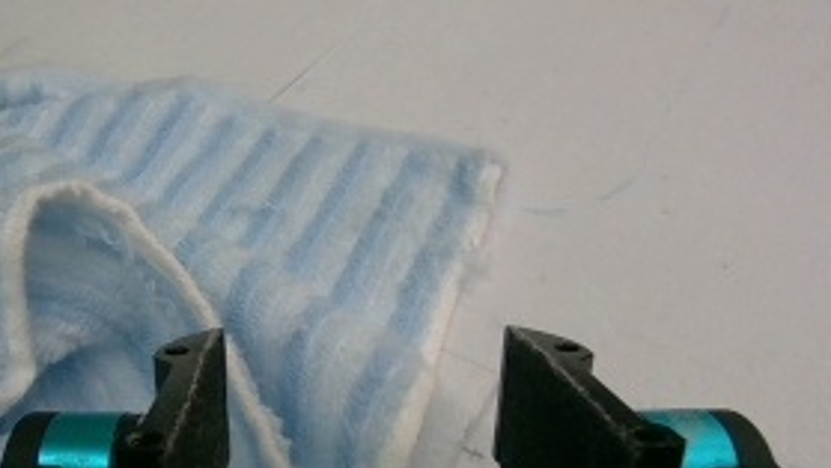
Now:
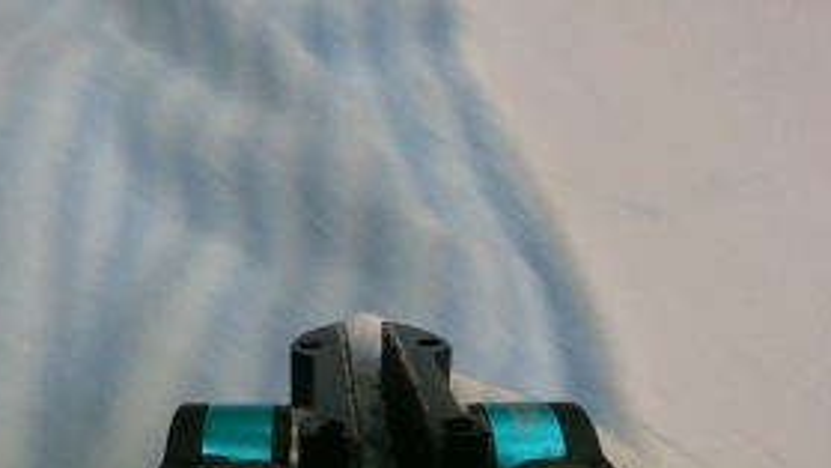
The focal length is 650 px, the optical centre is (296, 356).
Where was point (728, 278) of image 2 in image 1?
[590, 246]
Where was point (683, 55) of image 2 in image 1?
[562, 66]
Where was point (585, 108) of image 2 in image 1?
[467, 120]
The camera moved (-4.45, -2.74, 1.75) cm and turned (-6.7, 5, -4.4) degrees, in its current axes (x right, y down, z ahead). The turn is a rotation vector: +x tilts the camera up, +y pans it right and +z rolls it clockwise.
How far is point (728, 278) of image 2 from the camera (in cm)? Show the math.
Match in image 1: (590, 246)
Lens distortion: small
With the camera's turn undone = (590, 246) rotated by (6.7, -5, 4.4) degrees = (541, 192)
Shift in x = 541 − 728 = -187 px
Pixels from centre = 541 − 296 = 245 px
Depth = (focal length × move right − pixels from centre × move ahead) / shift = (650 × (-4.45) − 245 × 1.75) / (-187) = (-2892.5 − 428.75) / (-187) = -3321.25 / (-187) = 17.8 cm
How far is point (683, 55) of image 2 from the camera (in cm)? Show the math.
Match in image 1: (562, 66)
Lens distortion: small
With the camera's turn undone = (562, 66) rotated by (6.7, -5, 4.4) degrees = (536, 2)
Shift in x = 536 − 683 = -147 px
Pixels from centre = 536 − 296 = 240 px
Depth = (focal length × move right − pixels from centre × move ahead) / shift = (650 × (-4.45) − 240 × 1.75) / (-147) = (-2892.5 − 420) / (-147) = -3312.5 / (-147) = 22.5 cm
